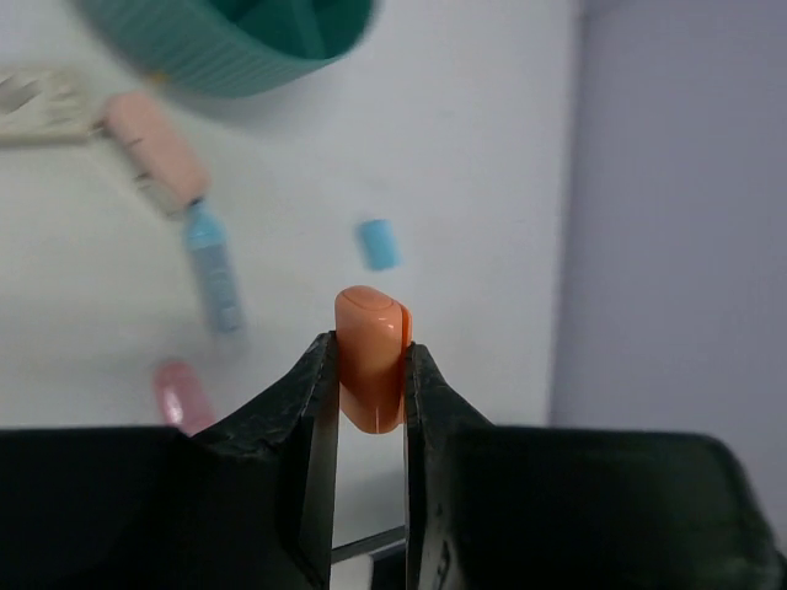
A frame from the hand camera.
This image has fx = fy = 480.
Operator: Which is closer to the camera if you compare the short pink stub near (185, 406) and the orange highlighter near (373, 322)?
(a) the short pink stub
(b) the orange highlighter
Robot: b
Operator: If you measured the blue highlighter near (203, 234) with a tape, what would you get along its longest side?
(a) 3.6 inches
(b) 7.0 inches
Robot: a
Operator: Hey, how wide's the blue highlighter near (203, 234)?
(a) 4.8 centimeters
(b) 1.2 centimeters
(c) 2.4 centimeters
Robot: c
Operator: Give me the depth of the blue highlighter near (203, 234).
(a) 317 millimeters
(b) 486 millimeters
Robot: a
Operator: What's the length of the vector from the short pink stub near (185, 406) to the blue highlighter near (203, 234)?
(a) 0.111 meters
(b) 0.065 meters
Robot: a
